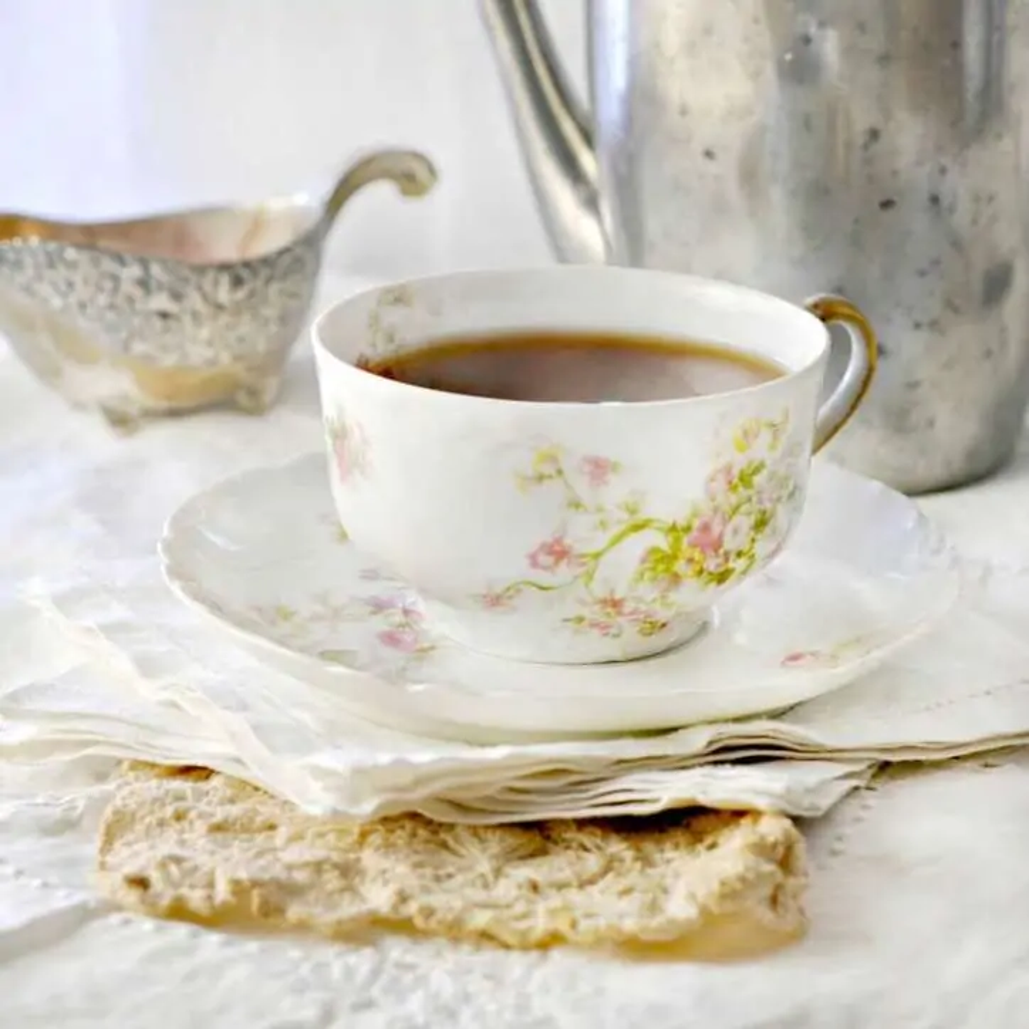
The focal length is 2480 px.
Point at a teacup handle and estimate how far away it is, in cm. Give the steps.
Pixel: (854, 364)
Edge pixels: (816, 452), (849, 300)
Apparent size = sqrt((849 - 816)^2 + (452 - 300)^2) = 156 px
Actual size ≈ 3.1 cm
Distance from the camera = focal length * actual size / apparent size = 2480 * 3.1 / 156 = 49.3 cm
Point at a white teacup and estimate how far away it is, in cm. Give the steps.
Pixel: (574, 471)
Edge pixels: (331, 475), (839, 428)
Apparent size = sqrt((839 - 331)^2 + (475 - 428)^2) = 510 px
Actual size ≈ 8.9 cm
Distance from the camera = focal length * actual size / apparent size = 2480 * 8.9 / 510 = 43.3 cm
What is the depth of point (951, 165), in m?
0.522
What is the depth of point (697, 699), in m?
0.418
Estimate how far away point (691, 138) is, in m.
0.535
